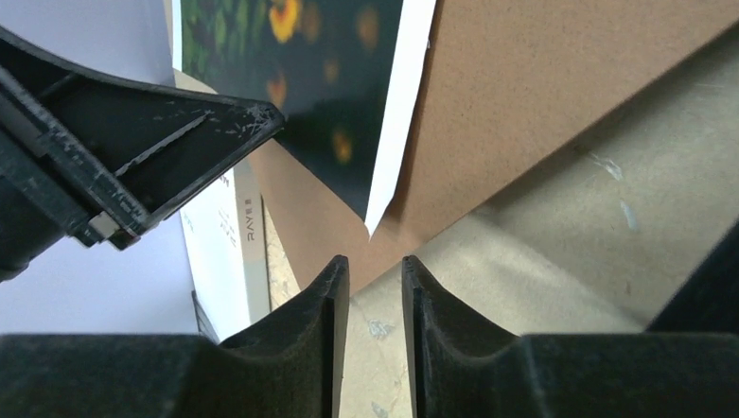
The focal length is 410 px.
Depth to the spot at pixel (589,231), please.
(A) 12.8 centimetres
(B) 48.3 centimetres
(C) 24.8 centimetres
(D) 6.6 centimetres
(A)
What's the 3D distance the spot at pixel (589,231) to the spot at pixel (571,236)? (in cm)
0.6 centimetres
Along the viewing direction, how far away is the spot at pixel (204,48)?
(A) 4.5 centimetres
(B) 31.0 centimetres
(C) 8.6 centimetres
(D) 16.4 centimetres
(B)
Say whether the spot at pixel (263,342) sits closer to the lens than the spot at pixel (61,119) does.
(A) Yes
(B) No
(A)
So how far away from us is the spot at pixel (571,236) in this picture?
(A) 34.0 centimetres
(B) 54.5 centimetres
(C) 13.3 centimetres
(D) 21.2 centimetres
(C)
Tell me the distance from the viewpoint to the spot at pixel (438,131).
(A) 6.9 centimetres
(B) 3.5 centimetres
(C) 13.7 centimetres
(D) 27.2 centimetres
(C)
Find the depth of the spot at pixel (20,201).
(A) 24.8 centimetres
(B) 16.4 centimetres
(B)
